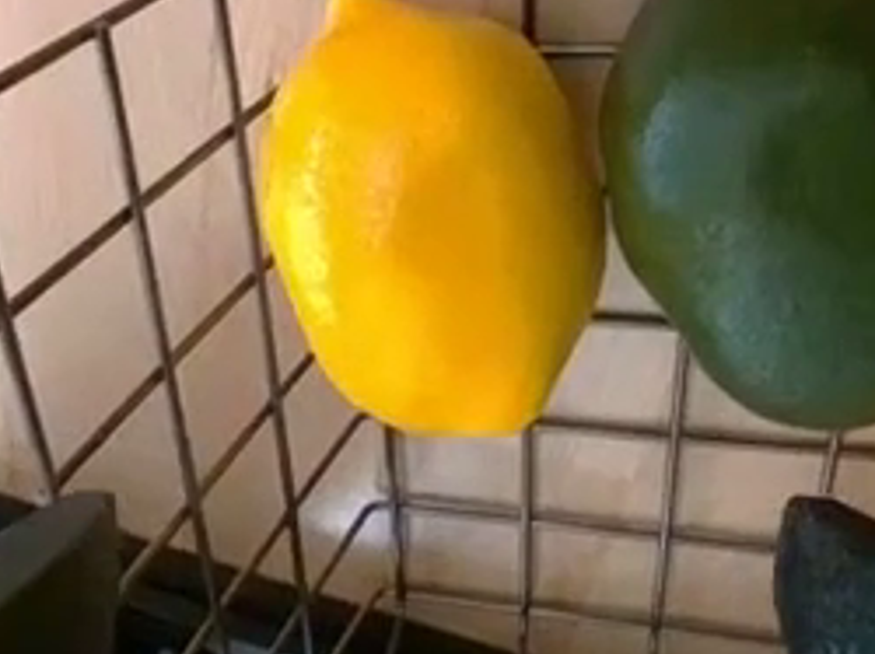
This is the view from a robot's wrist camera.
Q: If the arm reached for the image centre instead of the dark green round fruit at (x=813, y=162), which way would it be off from the dark green round fruit at (x=813, y=162), left or right?
A: left
Q: With only rightward moves allowed in the camera's view, which of the lemon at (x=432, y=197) or the dark green round fruit at (x=813, y=162) should be moved to close the gap between them?
A: the lemon
